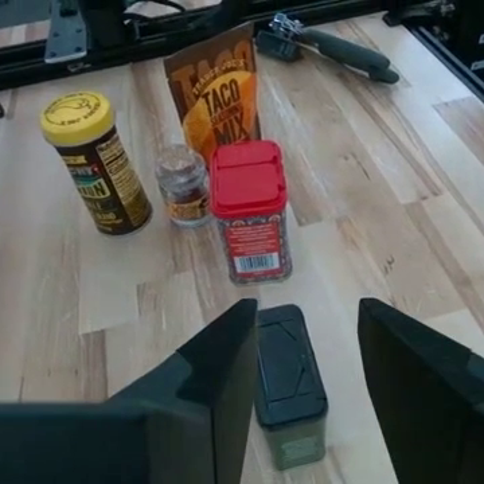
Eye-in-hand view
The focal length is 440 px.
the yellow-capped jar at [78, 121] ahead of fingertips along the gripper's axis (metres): 0.199
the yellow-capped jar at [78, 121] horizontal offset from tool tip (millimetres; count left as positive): 140
